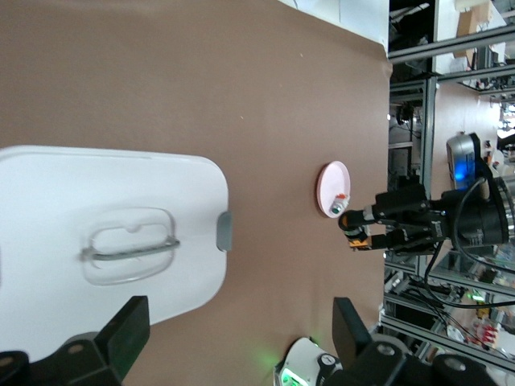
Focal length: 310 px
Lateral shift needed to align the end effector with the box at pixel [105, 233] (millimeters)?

175 millimeters to the left, approximately.

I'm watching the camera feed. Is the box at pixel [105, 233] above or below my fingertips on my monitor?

The box at pixel [105, 233] appears above the fingertips in the photo.

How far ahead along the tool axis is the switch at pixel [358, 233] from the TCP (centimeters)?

Estimated 31.3 centimeters.

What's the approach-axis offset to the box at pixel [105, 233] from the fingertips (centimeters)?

The box at pixel [105, 233] is 20.9 centimeters ahead.

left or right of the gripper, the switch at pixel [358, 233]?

right

